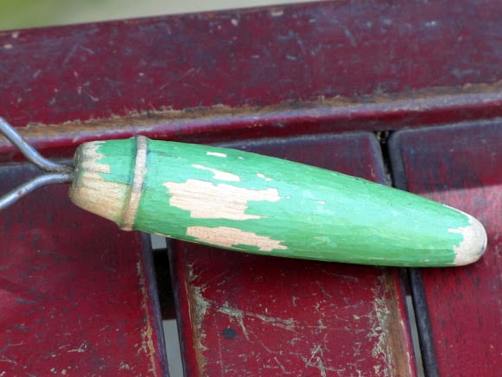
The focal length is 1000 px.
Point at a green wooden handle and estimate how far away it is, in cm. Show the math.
Location: (267, 206)
Endpoints: (77, 171), (485, 244)
Size in the image = sqrt((485 - 77)^2 + (244 - 171)^2) = 414 px
True size: about 9.8 cm
Distance = focal length * true size / size in the image = 1000 * 9.8 / 414 = 23.7 cm
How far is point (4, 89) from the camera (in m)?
0.27
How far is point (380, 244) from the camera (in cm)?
24.5
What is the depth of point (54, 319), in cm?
26.1
